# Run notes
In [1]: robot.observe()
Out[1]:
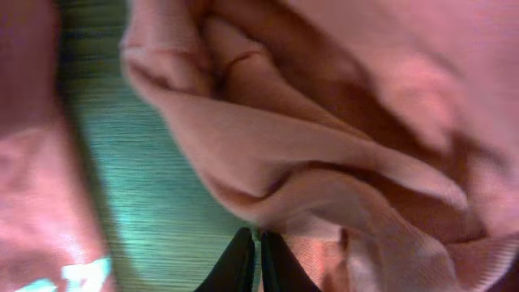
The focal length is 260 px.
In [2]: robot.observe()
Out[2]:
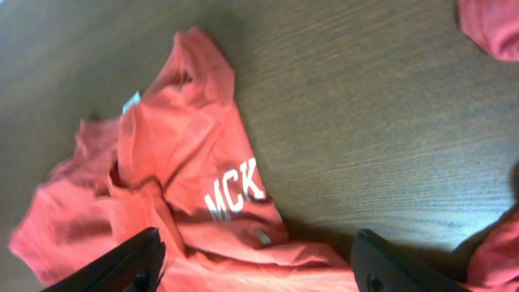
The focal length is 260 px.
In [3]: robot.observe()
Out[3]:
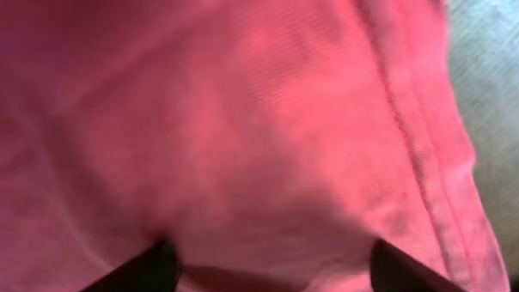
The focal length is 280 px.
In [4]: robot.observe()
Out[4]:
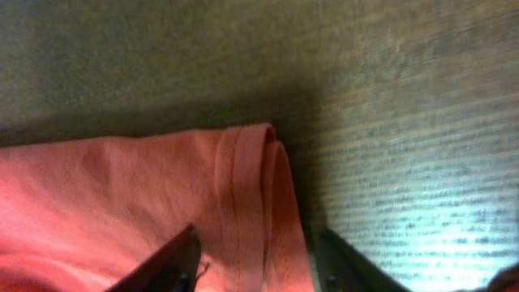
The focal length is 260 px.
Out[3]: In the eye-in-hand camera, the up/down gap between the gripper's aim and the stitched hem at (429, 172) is three centimetres up.
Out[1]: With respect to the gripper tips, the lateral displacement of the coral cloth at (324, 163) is two centimetres right.
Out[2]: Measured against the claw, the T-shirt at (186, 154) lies left.
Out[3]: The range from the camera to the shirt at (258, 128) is seven centimetres.
